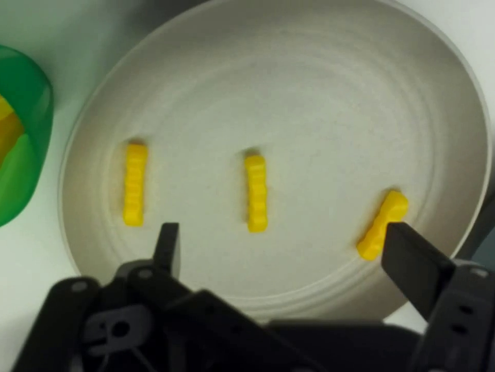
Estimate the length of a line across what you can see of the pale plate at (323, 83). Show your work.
Real size ≈ 23.0 cm
Edge pixels: (66, 160), (488, 160)
Size in pixels = 488 − 66 = 422 px
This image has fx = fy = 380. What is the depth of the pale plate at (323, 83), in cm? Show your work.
Depth = focal length × real size ÷ size in pixels = 380 × 23.0 ÷ 422 = 20.7 cm
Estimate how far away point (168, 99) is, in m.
0.210
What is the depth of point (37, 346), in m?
0.085
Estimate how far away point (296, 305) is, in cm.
29.2
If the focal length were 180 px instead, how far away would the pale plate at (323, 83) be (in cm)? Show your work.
Depth = focal length × real size ÷ size in pixels = 180 × 23.0 ÷ 422 = 9.8 cm
